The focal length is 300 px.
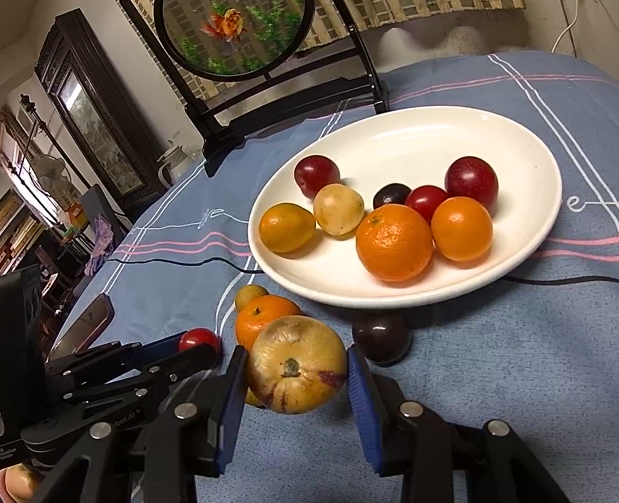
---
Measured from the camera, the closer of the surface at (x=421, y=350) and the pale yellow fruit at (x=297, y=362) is the pale yellow fruit at (x=297, y=362).
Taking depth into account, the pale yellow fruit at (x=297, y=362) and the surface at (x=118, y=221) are 2236 mm apart.
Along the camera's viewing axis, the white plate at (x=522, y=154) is 188 mm out.
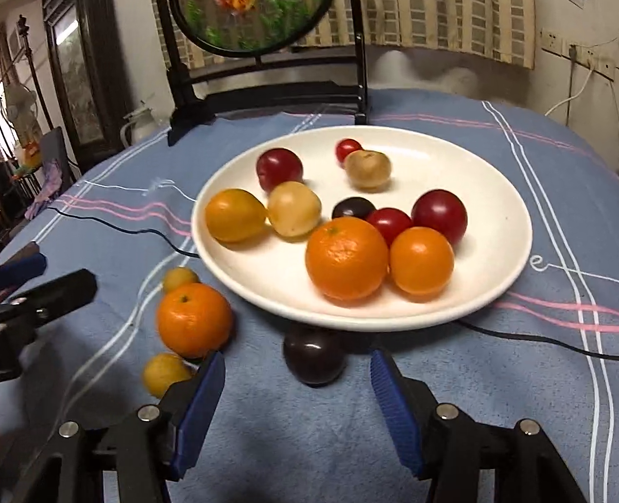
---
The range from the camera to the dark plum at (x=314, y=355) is 125 mm.
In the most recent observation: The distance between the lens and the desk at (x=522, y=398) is 108 mm.
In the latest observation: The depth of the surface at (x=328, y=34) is 749 mm.
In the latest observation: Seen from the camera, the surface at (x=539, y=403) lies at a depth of 103 mm.
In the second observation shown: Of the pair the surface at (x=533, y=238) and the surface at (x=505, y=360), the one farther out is the surface at (x=533, y=238).
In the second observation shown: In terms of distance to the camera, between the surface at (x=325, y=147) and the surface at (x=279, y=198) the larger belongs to the surface at (x=325, y=147).
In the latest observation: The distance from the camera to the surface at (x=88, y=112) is 1170 mm.
